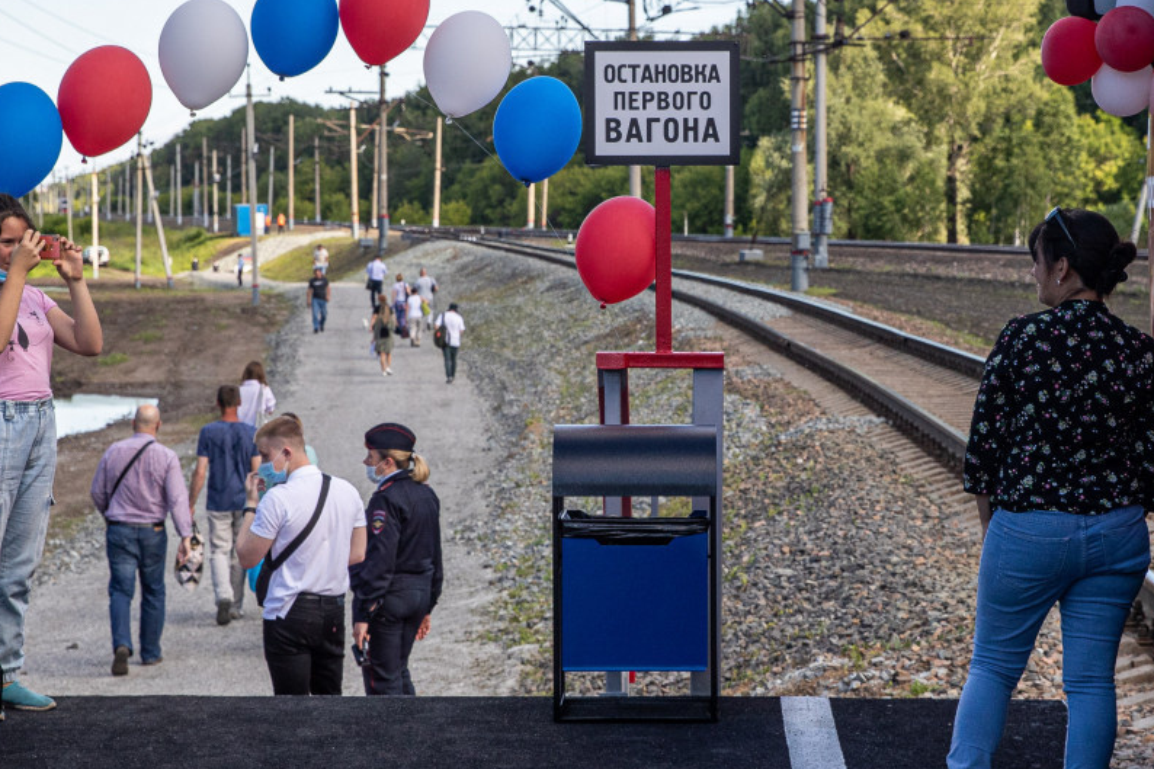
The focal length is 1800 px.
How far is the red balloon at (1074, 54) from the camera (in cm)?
667.6
